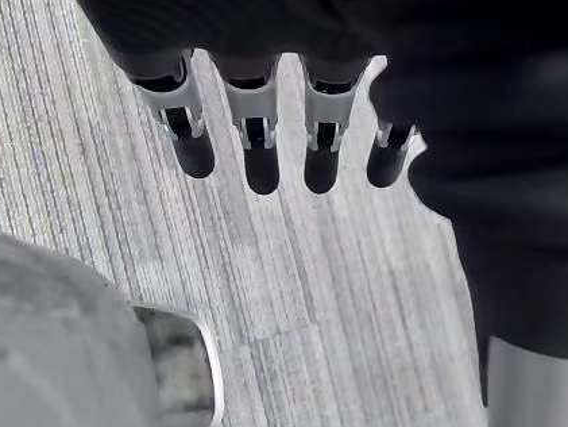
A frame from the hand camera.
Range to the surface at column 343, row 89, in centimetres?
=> 12.0
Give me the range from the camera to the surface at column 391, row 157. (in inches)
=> 5.9
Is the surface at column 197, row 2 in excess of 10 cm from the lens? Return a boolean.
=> False
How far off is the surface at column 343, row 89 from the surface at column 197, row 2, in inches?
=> 2.1
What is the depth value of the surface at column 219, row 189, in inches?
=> 17.4
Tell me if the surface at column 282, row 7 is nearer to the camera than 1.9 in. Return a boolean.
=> False
